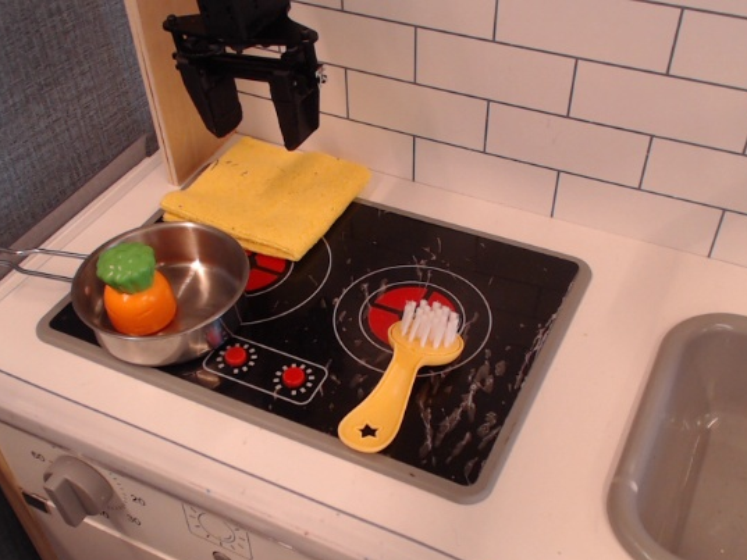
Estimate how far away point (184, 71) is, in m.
0.484
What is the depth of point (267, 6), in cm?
45.9
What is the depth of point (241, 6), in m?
0.441
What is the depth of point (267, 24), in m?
0.460
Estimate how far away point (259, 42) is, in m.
0.448
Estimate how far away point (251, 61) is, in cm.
47.1
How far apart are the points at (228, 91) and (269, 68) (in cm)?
5.6
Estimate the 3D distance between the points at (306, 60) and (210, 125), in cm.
8.8
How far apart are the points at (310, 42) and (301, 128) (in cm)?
5.1
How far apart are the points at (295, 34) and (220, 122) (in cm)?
8.9
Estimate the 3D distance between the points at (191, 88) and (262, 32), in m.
0.063
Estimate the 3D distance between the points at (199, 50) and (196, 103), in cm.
3.0
